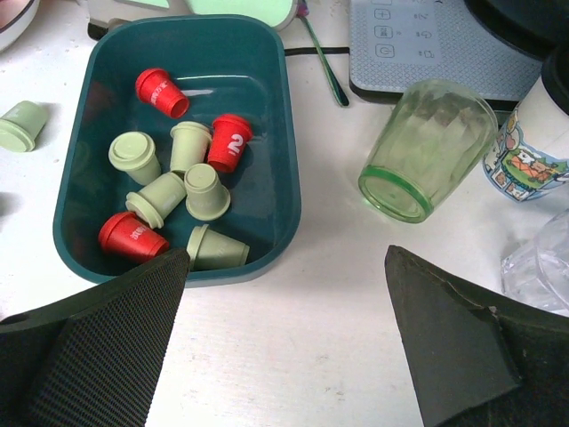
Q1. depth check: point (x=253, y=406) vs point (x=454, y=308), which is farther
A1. Point (x=253, y=406) is more distant.

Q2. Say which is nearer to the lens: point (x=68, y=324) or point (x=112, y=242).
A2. Point (x=68, y=324).

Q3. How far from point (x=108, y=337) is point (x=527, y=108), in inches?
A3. ~12.0 inches

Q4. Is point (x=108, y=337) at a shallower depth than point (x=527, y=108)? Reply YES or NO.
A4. YES

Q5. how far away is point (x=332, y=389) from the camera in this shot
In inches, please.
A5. It's roughly 9.7 inches from the lens.

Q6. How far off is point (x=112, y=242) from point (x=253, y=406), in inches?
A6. It comes to 6.1 inches.

